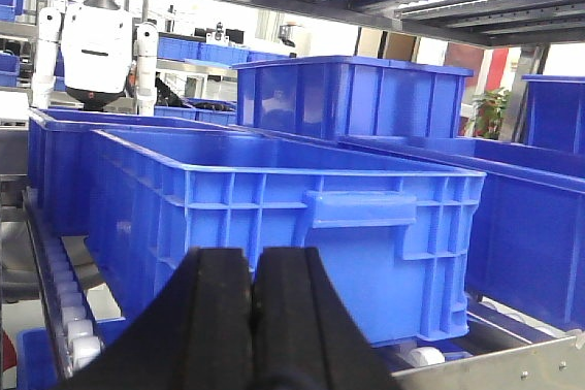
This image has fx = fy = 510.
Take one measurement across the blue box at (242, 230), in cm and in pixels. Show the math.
Real span ≈ 43.8 cm
Edge pixels: (91, 214), (466, 254)
Apparent span = √((466 - 91)² + (254 - 214)²) = 377 px
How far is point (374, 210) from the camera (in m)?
0.430
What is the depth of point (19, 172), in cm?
110.3
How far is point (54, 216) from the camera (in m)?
0.730
